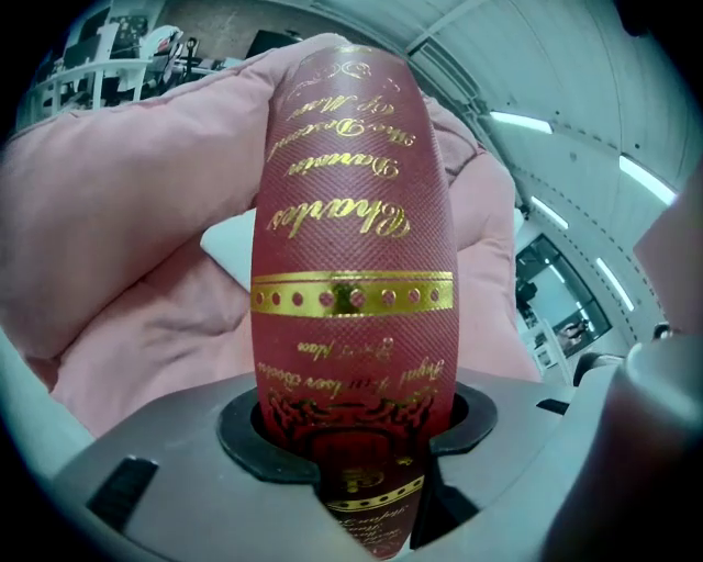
The spot at [211, 276] sits 0.158 m from the camera.
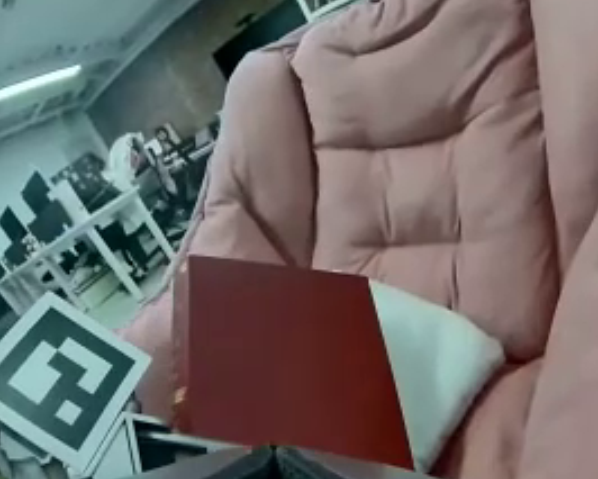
The spot at [410, 405] sits 0.282 m from the camera.
